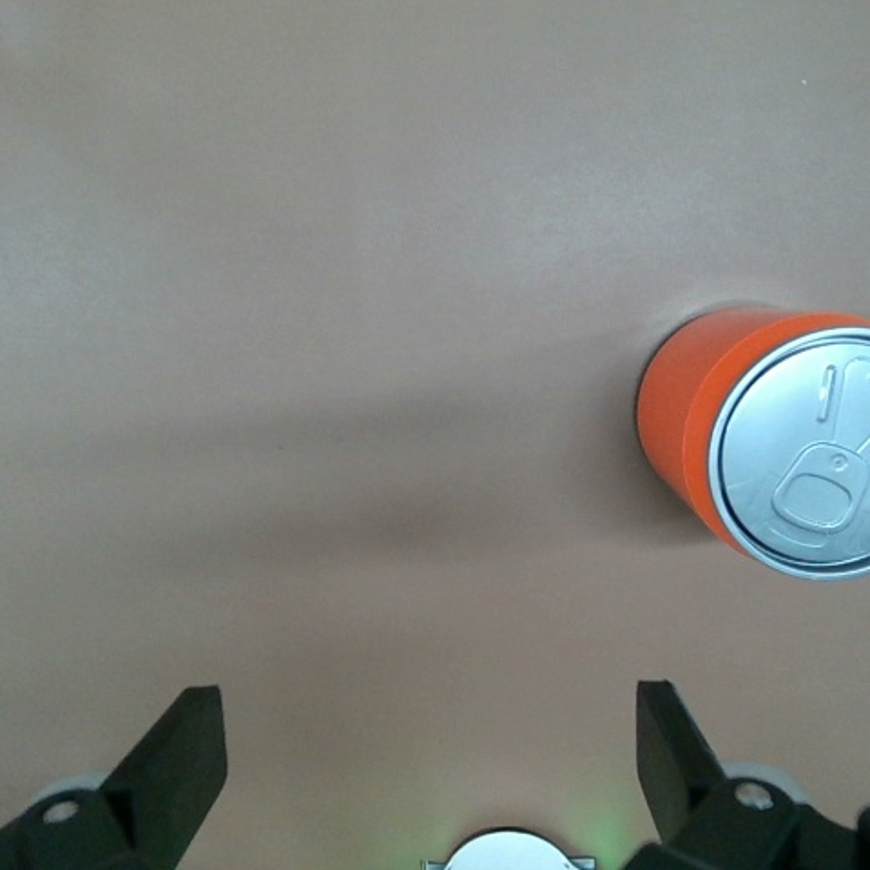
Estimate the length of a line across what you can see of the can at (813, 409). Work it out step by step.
Physical span ≈ 16.6 cm
Endpoints: (742, 552), (860, 317)
Span in pixels = √((860 - 742)² + (552 - 317)²) = 263 px
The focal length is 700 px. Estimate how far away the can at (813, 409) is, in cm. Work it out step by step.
Depth = focal length × physical span / span in pixels = 700 × 16.6 / 263 = 44.2 cm
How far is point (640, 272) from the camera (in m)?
0.621
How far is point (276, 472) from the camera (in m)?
0.672
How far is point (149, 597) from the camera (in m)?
0.705
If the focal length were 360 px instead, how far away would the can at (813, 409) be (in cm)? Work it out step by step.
Depth = focal length × physical span / span in pixels = 360 × 16.6 / 263 = 22.7 cm
